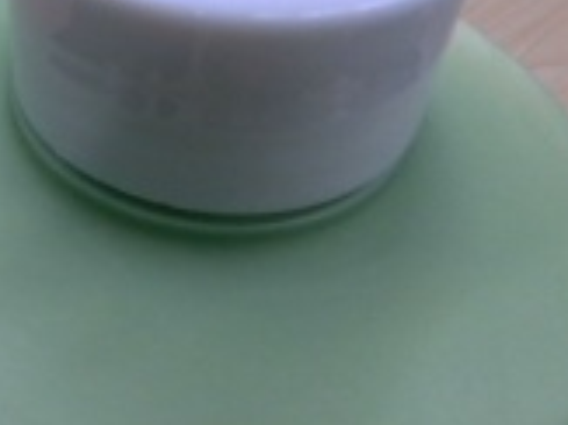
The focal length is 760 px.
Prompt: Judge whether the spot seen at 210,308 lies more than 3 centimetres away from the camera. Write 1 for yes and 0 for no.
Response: 1

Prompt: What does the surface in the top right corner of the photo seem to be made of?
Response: Wood, or a wood-look material

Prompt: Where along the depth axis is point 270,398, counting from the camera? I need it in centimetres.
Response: Approx. 5.6 centimetres

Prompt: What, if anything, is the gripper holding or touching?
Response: No gripper is visible in the photo, so nothing can be seen being held or touched by it.

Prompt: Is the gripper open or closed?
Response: That can't be told, because no gripper fingers or jaws are in view.

